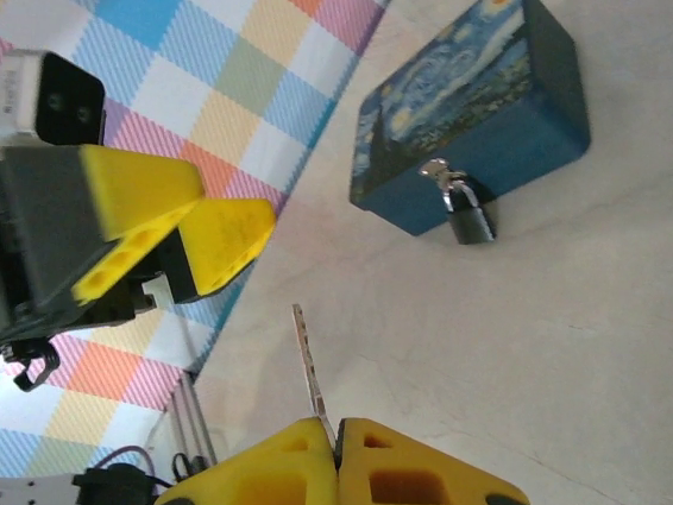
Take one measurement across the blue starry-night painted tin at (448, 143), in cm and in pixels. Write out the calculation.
Actual size ≈ 20.0 cm
Edges: (369, 210), (573, 40)
Size in pixels = √((573 − 369)² + (210 − 40)²) = 266 px
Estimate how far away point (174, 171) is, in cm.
18.0
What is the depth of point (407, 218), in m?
0.403
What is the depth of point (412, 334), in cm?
38.4
